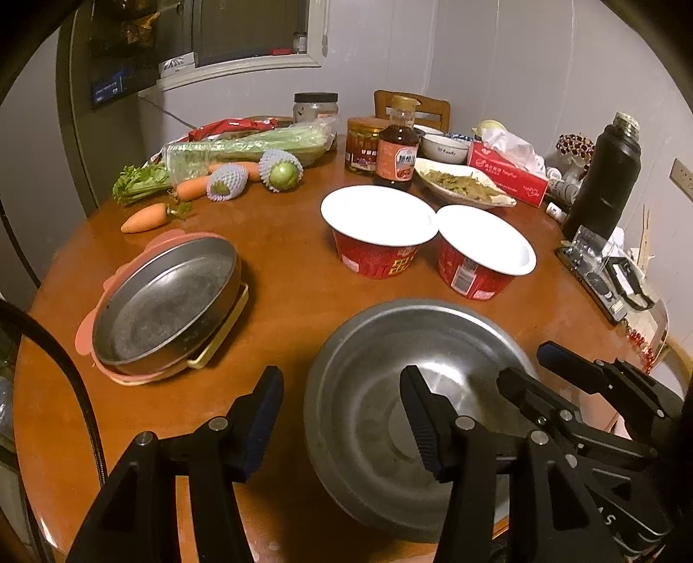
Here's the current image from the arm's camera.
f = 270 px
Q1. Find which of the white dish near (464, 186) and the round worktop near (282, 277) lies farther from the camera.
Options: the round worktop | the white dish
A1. the white dish

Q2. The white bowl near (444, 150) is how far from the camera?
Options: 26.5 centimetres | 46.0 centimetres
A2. 46.0 centimetres

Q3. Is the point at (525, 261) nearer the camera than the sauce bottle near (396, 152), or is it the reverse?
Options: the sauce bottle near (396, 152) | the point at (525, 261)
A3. the point at (525, 261)

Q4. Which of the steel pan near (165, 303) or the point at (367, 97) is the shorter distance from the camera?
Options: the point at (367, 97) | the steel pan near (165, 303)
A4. the steel pan near (165, 303)

